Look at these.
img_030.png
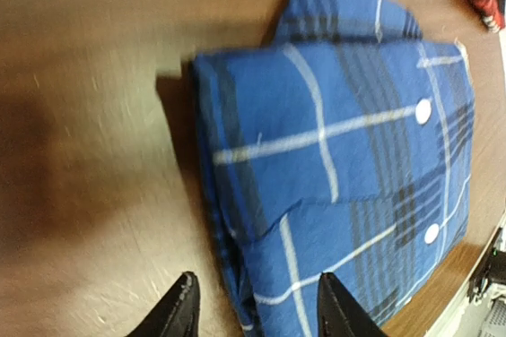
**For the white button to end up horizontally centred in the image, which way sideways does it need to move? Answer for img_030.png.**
left

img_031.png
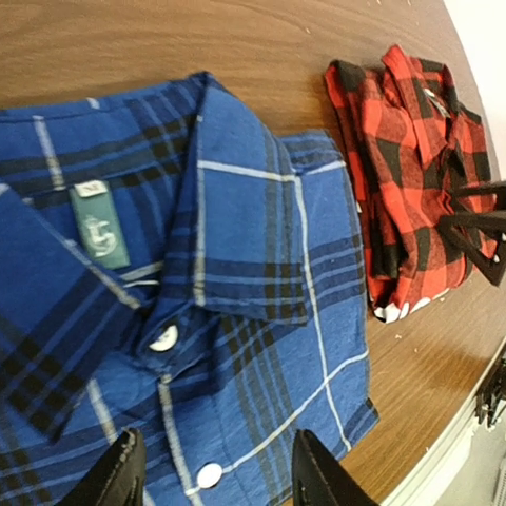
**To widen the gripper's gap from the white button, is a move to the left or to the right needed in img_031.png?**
right

